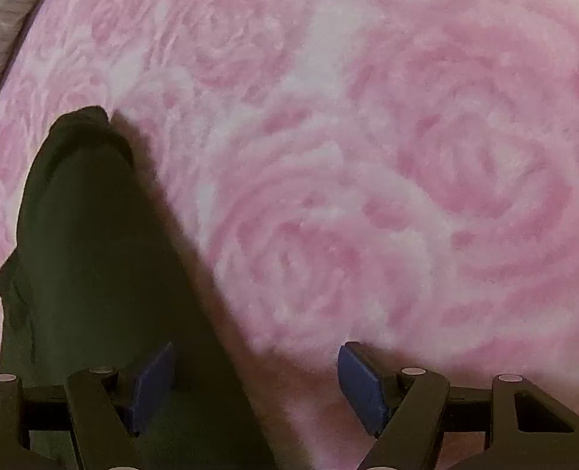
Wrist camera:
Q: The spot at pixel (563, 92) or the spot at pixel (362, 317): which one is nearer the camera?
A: It's the spot at pixel (563, 92).
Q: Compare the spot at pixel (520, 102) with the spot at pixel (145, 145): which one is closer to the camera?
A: The spot at pixel (520, 102), I think.
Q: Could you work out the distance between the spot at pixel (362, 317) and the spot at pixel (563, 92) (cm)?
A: 10.7 cm or so.
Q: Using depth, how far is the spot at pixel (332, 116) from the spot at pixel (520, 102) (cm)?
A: That's roughly 7.5 cm.
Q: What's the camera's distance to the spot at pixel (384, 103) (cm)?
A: Approximately 15.9 cm.
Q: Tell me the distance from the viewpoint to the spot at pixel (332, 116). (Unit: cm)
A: 17.3 cm, roughly.
